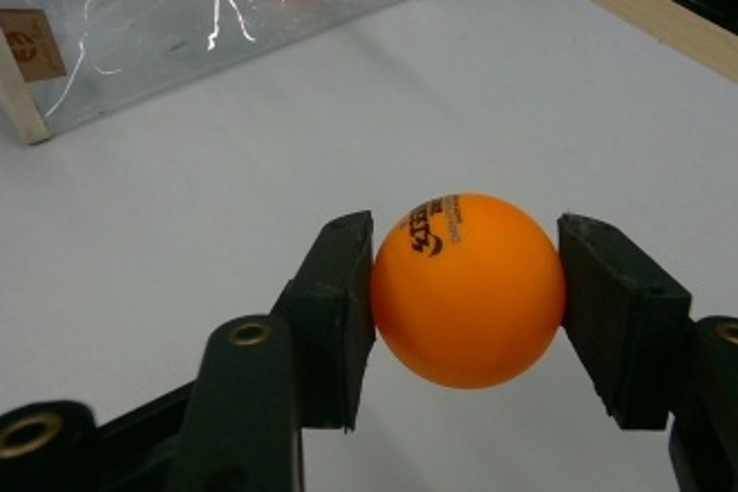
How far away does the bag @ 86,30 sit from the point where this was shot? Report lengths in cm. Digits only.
28.9

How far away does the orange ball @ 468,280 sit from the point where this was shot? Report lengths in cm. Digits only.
8.1

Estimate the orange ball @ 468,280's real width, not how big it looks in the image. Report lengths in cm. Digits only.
3.5

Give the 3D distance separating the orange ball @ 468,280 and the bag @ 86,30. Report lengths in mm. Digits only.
322

